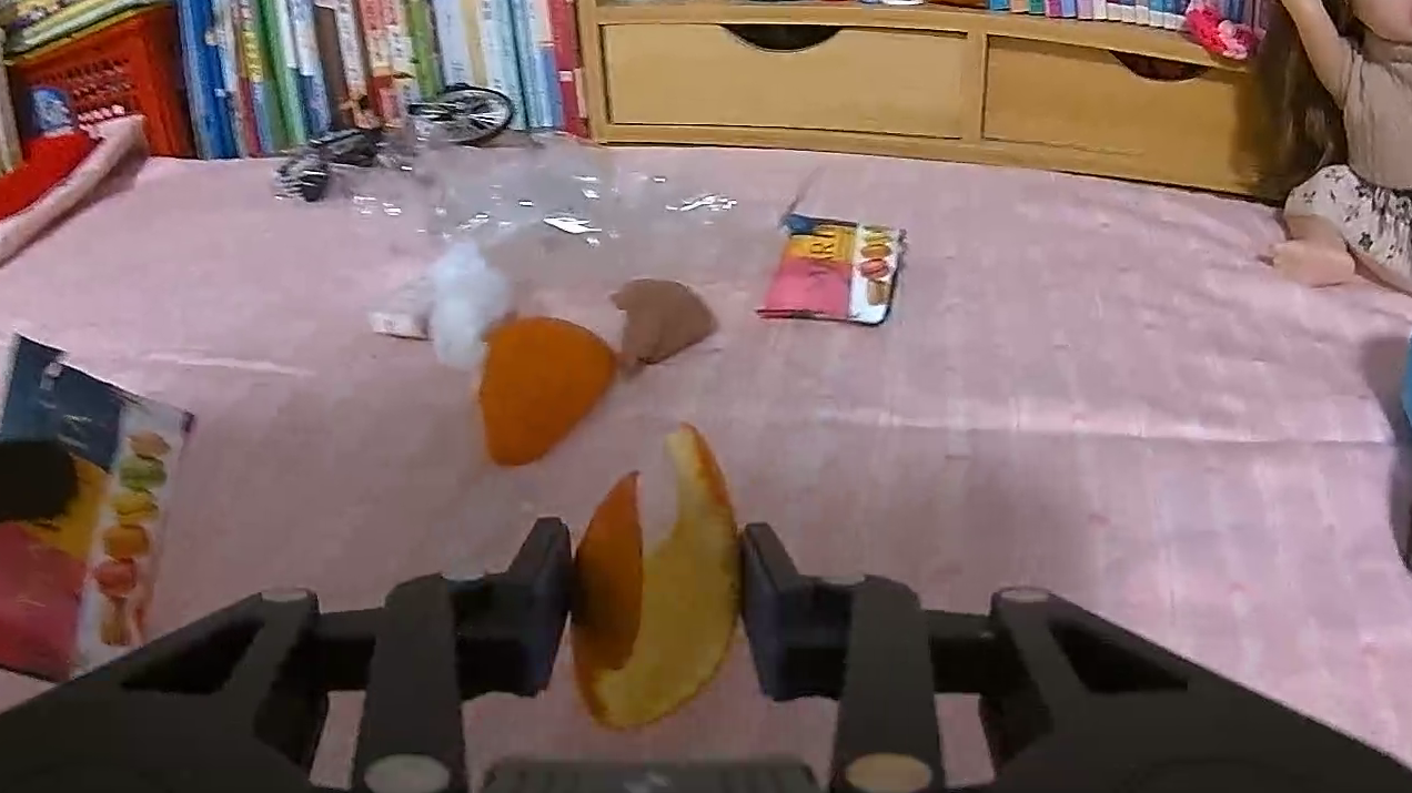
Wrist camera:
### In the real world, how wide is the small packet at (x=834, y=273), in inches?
roughly 1.9 inches

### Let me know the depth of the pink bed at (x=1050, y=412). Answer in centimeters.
roughly 25.6 centimeters

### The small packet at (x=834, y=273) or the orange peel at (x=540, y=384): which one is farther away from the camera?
the small packet

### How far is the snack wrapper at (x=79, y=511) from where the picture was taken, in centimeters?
roughly 17.0 centimeters

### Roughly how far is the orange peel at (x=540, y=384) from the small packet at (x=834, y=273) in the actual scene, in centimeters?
roughly 12.8 centimeters

